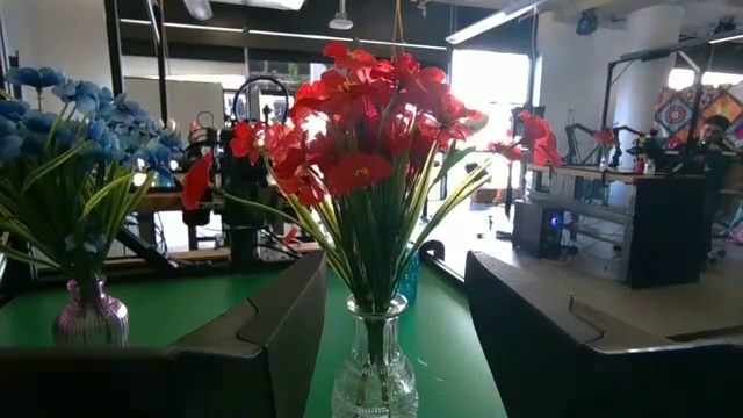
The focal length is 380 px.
The axial distance from the jaws to the red bloom at pixel 362,168 is 12.3 cm.
